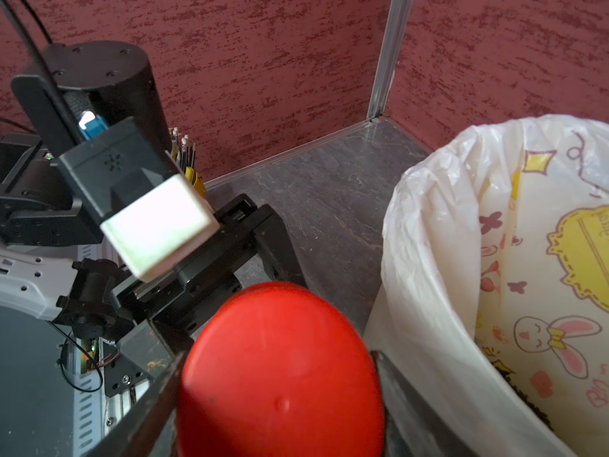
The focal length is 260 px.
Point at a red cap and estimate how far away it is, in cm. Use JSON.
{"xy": [279, 392], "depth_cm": 7.6}
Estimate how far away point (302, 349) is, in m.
0.079
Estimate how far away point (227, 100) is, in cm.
58.1
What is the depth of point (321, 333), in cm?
8.1
